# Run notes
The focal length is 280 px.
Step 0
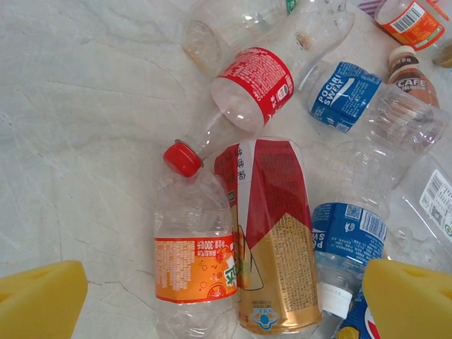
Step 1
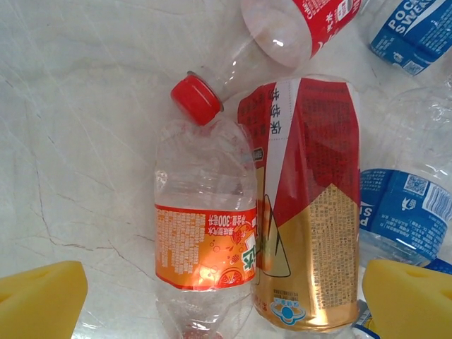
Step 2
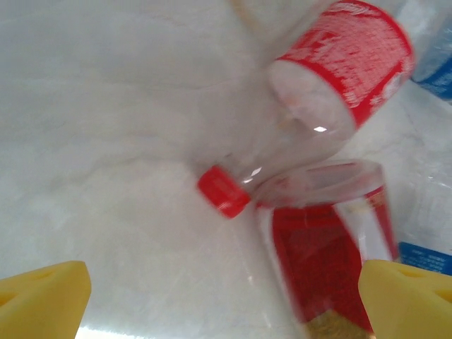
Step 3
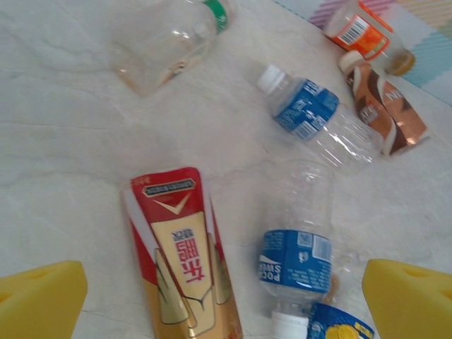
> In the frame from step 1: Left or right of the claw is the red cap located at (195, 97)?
Left.
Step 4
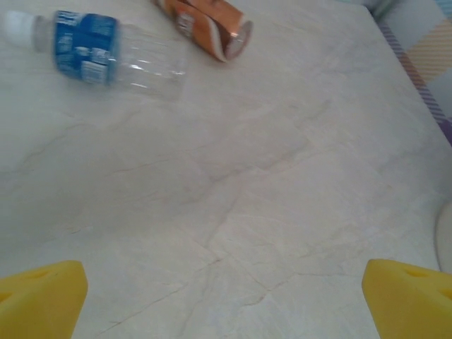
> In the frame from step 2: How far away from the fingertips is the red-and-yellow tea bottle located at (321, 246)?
About 59 mm.
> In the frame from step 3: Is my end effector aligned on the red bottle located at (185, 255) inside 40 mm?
No.
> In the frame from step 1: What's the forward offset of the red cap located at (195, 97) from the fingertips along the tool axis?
About 97 mm.
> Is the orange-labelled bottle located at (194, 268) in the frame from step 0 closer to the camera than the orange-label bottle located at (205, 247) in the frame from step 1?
No.
